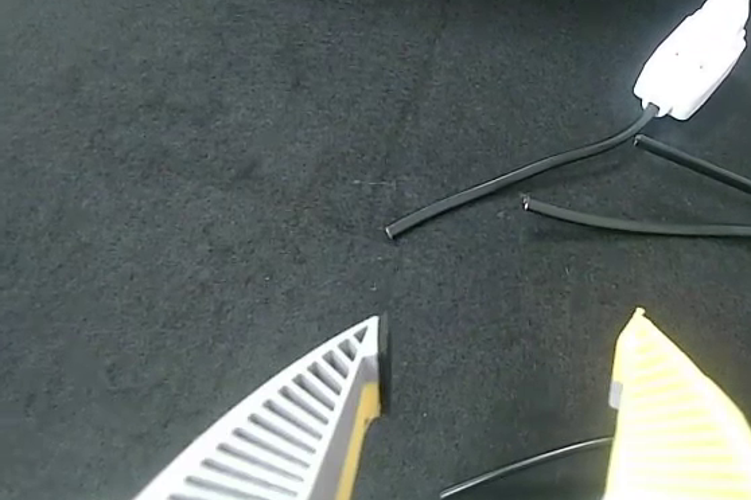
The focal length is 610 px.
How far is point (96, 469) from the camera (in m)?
0.185
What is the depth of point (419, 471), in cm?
19.0
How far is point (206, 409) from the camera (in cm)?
19.5
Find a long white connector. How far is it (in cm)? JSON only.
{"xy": [701, 51], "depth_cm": 26.1}
